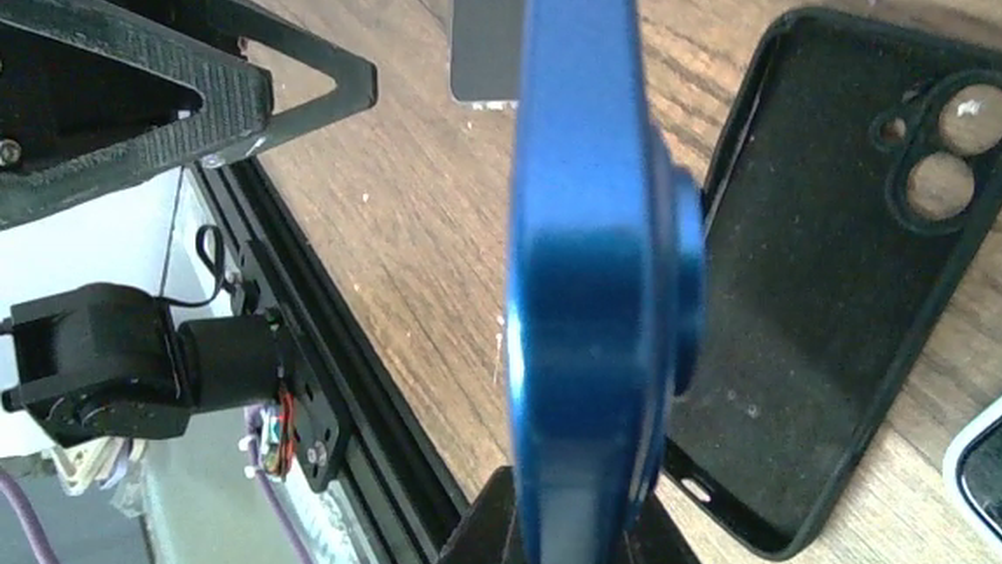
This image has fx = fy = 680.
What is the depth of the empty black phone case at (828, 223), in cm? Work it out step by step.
Physical span ≈ 15.3 cm
Edges: (686, 490), (929, 34)
Apparent span = √((929 - 686)² + (490 - 34)²) = 517 px
Depth = focal length · physical span / apparent span = 680 · 15.3 / 517 = 20.1 cm
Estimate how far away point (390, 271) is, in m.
0.379
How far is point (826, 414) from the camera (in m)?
0.192
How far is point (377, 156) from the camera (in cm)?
38.4
